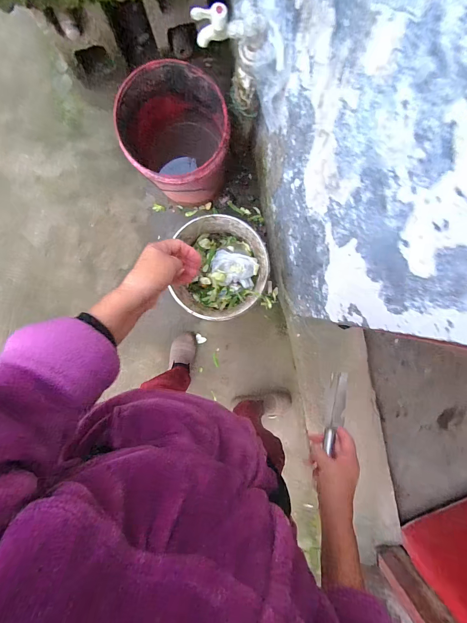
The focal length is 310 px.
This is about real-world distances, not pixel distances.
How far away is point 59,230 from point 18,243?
0.534 feet

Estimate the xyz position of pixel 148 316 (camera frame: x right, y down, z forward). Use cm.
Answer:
(-34.5, 2.0, 124.1)

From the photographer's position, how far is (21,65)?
110.4 centimetres

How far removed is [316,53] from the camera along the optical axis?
524 millimetres

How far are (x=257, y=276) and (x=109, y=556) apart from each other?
94.9cm

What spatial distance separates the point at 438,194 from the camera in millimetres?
326

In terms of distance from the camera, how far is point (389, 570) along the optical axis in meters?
1.03

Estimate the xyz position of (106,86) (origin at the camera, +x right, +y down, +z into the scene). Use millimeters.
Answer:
(-459, -814, 1112)

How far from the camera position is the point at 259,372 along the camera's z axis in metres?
1.27

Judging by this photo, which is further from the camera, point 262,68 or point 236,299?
point 236,299

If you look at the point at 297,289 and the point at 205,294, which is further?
the point at 205,294

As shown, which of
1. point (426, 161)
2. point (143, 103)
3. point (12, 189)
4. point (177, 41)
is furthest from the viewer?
point (12, 189)

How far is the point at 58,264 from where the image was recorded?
3.960ft

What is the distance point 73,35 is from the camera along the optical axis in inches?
36.44

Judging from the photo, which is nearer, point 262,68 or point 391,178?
point 391,178

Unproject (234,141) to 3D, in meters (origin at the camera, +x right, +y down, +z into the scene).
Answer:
(0.004, -0.601, 1.083)

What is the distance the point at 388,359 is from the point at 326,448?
80.7 cm

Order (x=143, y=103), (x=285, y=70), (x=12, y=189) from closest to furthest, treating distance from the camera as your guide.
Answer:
(x=285, y=70) → (x=143, y=103) → (x=12, y=189)

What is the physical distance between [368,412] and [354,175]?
0.91 meters

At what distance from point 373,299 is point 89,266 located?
1.06m

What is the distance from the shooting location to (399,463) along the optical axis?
3.776ft

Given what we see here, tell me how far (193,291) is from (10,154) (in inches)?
34.11

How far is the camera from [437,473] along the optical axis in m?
1.13
